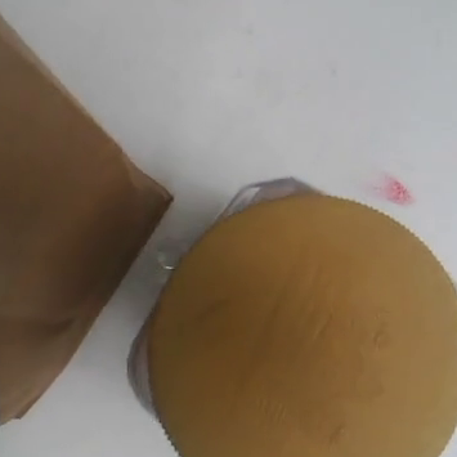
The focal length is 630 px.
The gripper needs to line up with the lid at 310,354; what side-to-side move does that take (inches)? That's 0.7 inches to the right.
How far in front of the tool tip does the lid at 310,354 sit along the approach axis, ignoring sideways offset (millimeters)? Still 60 millimeters.
